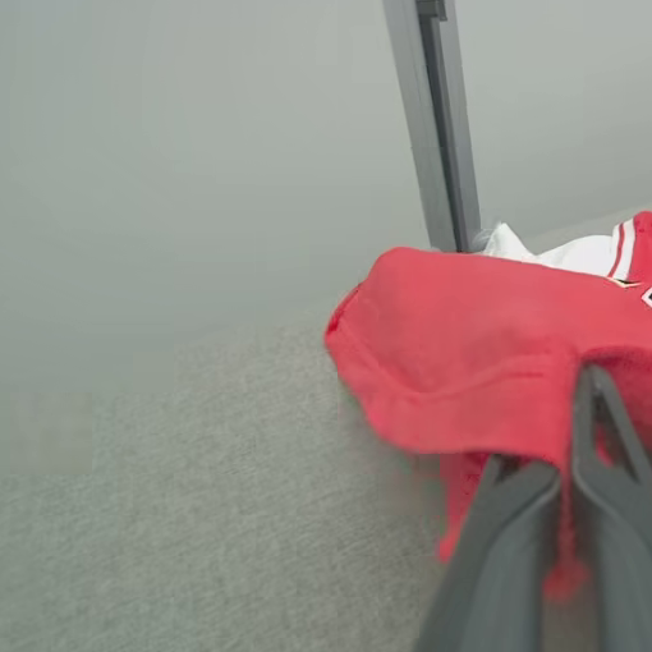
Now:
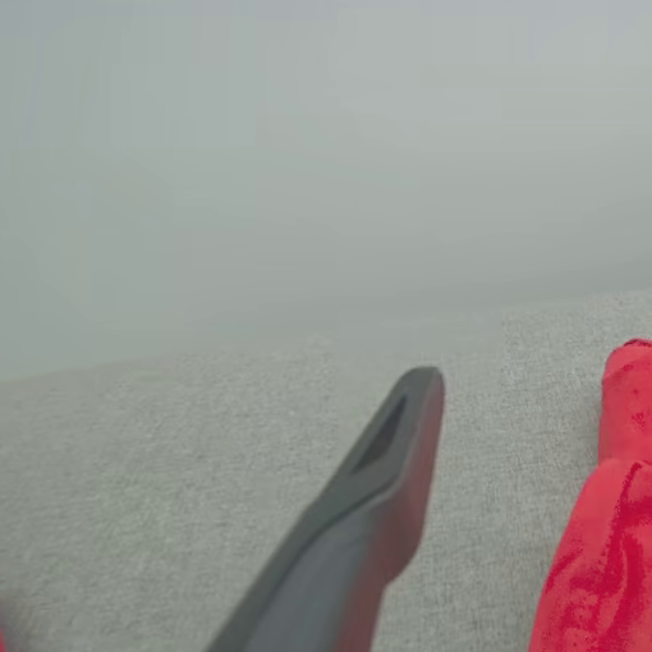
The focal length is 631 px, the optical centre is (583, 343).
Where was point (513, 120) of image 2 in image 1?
[193, 155]
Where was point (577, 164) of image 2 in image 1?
[276, 190]
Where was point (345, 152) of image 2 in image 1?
[4, 216]
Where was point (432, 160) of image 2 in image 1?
[111, 208]
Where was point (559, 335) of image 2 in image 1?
[233, 347]
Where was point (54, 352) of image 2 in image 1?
out of view
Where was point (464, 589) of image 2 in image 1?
[102, 592]
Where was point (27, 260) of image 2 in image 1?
out of view
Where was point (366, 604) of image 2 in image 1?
on the gripper
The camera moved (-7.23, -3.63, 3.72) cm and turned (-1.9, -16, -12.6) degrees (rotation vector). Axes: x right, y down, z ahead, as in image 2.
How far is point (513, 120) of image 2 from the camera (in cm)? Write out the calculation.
Same point in image 1: (193, 155)
Lens distortion: too large to triangulate
Depth by eye: about 56.6 cm
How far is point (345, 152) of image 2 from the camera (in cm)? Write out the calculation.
Same point in image 1: (4, 216)
Lens distortion: too large to triangulate
Depth by eye: about 55.7 cm
